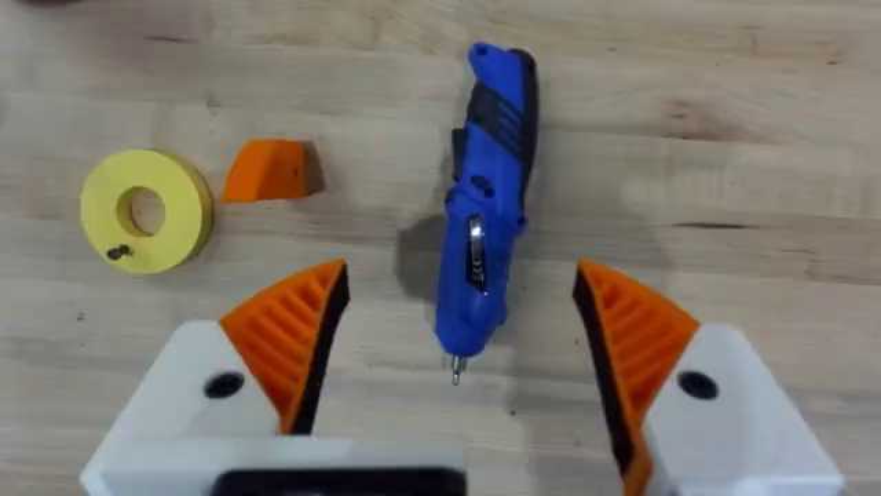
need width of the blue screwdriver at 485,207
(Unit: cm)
Approx. 5.3 centimetres.
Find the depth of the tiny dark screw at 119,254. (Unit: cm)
Approx. 35.8 centimetres.
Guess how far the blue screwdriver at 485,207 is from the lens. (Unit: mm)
Approx. 321 millimetres.
